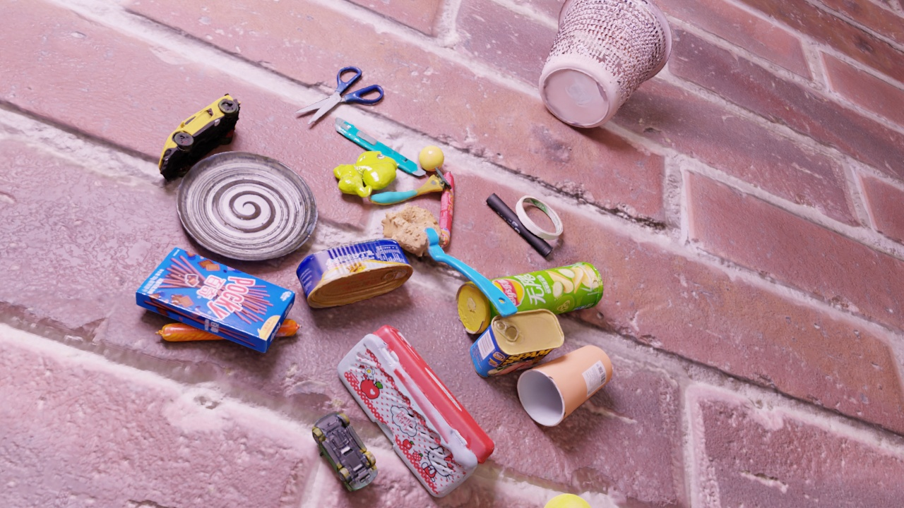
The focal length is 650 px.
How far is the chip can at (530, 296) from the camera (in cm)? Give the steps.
Edges: (457, 309), (602, 284)
Real span across the view ≈ 21.1 cm
Span in pixels = √((602 − 457)² + (309 − 284)²) = 147 px
Distance = focal length × real span ÷ span in pixels = 650 × 21.1 ÷ 147 = 93.3 cm
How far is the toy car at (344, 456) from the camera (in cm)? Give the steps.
Edges: (322, 417), (368, 484)
Real span across the view ≈ 9.2 cm
Span in pixels = √((368 − 322)² + (484 − 417)²) = 81 px
Distance = focal length × real span ÷ span in pixels = 650 × 9.2 ÷ 81 = 73.8 cm
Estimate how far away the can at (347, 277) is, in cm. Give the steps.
Edges: (301, 286), (406, 257)
Real span across the view ≈ 14.1 cm
Span in pixels = √((406 − 301)² + (286 − 257)²) = 109 px
Distance = focal length × real span ÷ span in pixels = 650 × 14.1 ÷ 109 = 84.1 cm
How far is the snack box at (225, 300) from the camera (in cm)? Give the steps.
Edges: (150, 274), (281, 323)
Real span across the view ≈ 16.4 cm
Span in pixels = √((281 − 150)² + (323 − 274)²) = 140 px
Distance = focal length × real span ÷ span in pixels = 650 × 16.4 ÷ 140 = 76.1 cm
